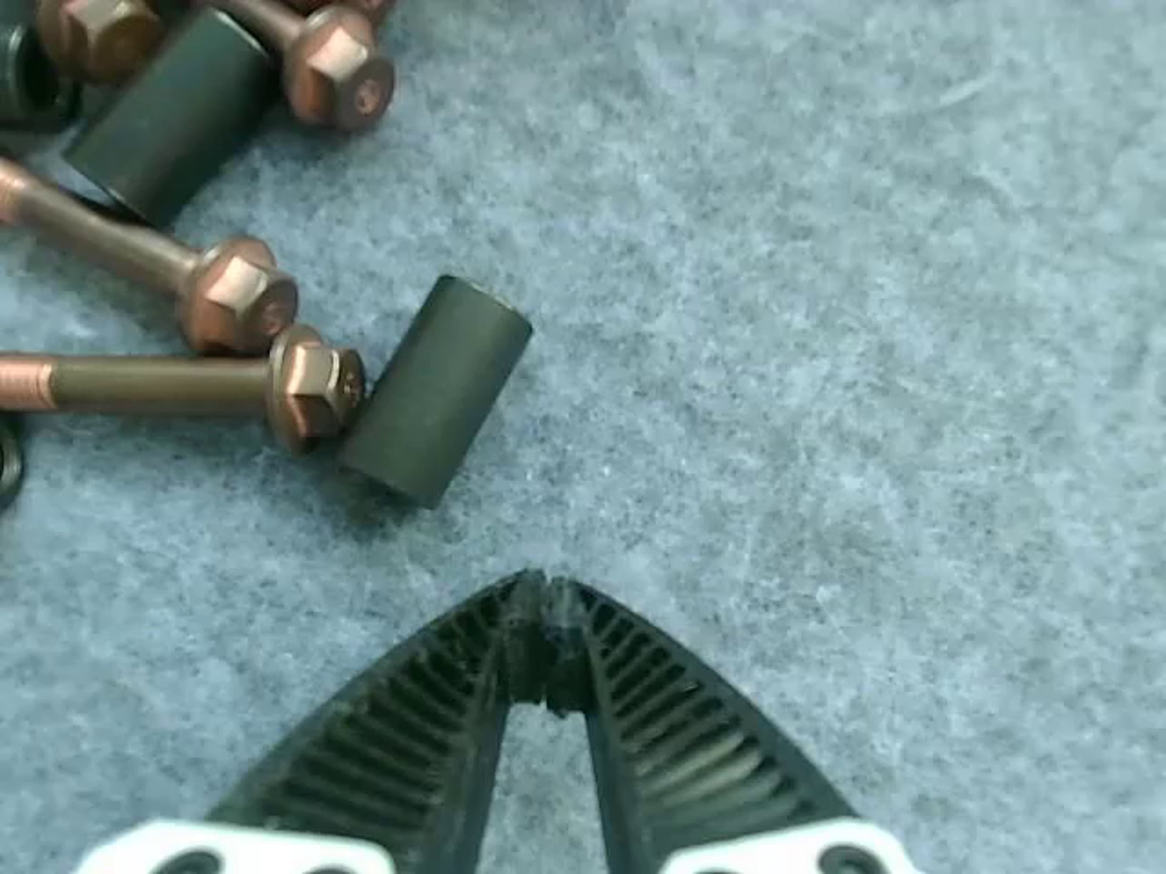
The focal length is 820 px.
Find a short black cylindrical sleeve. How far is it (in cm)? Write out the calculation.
Position in the image: (434, 394)
Edges: (383, 485), (489, 295)
Span in the image = √((489 - 383)² + (485 - 295)²) = 218 px
Real span ≈ 3.3 cm
Depth = focal length × real span / span in the image = 820 × 3.3 / 218 = 12.4 cm
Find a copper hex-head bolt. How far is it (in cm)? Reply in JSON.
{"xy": [172, 383], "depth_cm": 12.8}
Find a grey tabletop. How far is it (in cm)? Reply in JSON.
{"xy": [875, 274], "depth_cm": 14.4}
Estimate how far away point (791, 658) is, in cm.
13.5
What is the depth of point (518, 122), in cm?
14.6
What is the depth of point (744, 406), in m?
0.14
